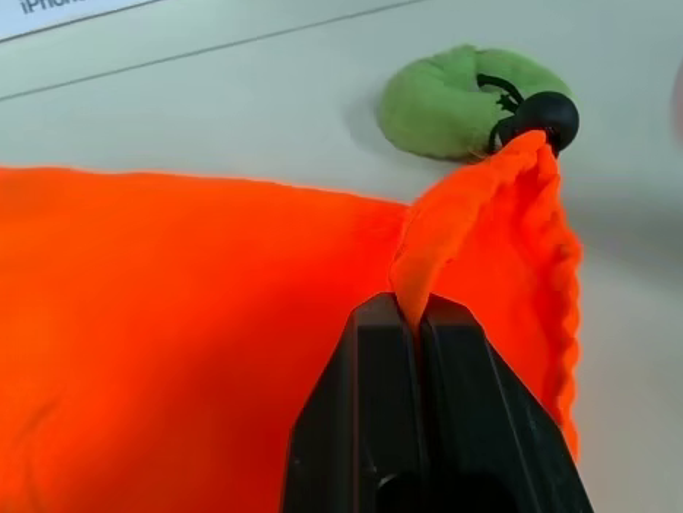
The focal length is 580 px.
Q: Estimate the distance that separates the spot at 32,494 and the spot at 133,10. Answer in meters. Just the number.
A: 0.243
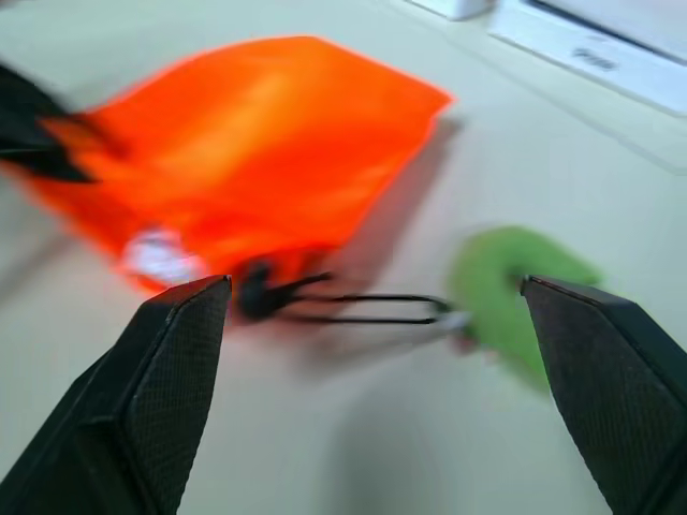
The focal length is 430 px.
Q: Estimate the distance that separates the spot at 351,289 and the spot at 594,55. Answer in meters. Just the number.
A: 0.269
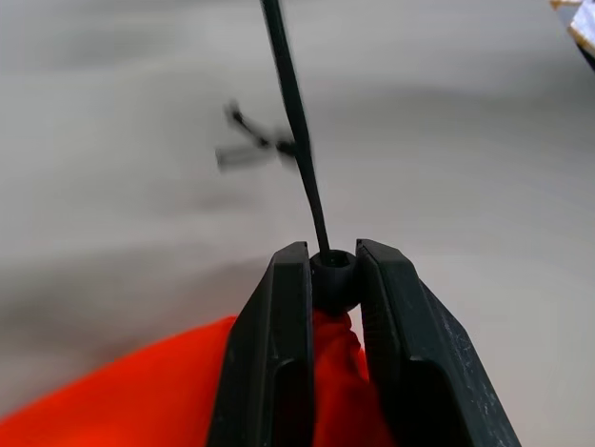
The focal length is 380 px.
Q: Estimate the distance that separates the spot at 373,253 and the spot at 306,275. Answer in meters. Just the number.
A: 0.019
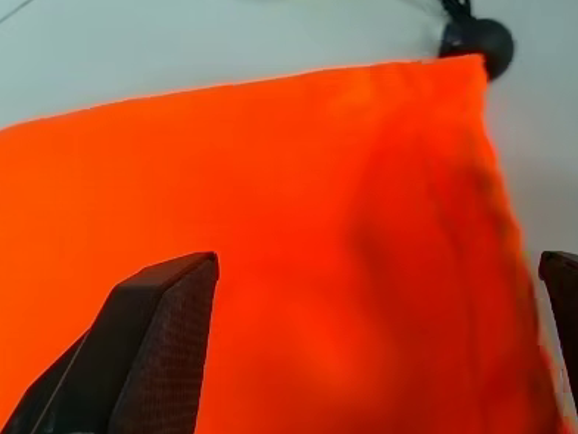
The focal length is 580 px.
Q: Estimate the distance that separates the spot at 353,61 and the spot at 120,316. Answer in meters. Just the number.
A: 0.121
